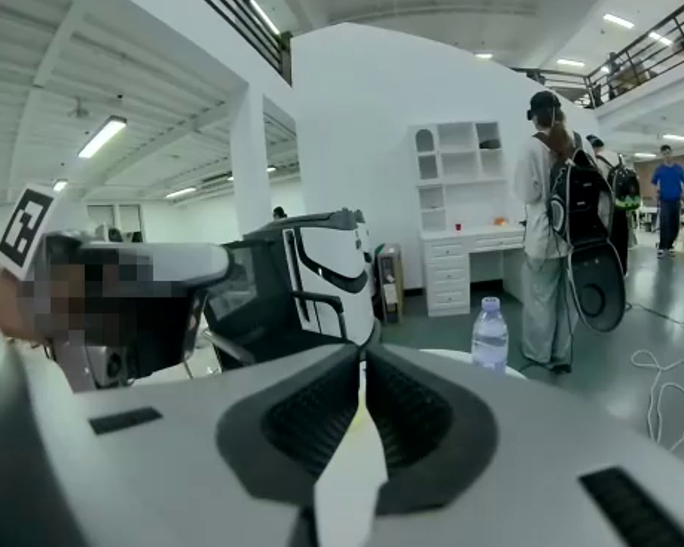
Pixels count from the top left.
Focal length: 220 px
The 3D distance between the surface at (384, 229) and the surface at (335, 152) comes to 105 cm.
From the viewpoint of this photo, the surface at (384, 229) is 237 cm away.
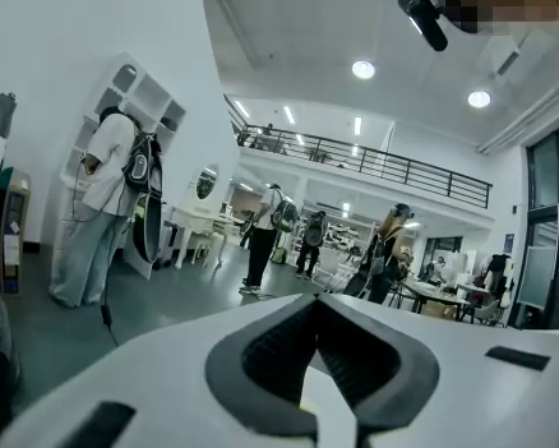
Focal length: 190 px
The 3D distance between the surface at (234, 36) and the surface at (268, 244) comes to 610 cm.
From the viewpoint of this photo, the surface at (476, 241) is 376 cm away.
